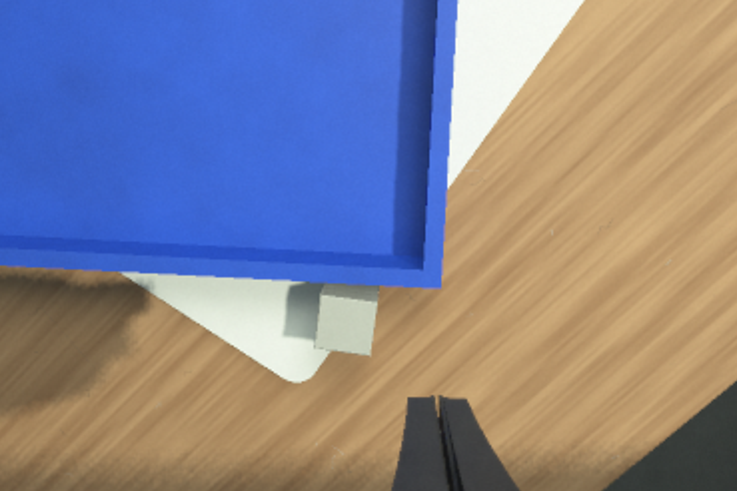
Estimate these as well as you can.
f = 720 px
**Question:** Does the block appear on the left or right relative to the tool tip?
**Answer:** Left

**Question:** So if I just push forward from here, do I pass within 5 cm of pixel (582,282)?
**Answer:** No

